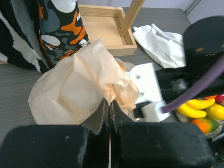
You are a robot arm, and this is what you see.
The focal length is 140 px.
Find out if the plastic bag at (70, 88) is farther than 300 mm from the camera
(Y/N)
N
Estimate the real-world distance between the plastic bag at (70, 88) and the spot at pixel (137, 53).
A string stretched from the plastic bag at (70, 88) to the spot at pixel (137, 53) would measure 503 mm.
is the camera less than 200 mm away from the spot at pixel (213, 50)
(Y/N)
Y
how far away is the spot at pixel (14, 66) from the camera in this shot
The camera is separated from the spot at pixel (14, 66) by 448 mm.
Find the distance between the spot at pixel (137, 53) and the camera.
The camera is separated from the spot at pixel (137, 53) by 626 mm.
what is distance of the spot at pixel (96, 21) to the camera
From the lens, the spot at pixel (96, 21) is about 627 mm away.
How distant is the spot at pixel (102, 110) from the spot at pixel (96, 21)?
From the spot at pixel (96, 21) to the spot at pixel (102, 110) it is 609 mm.
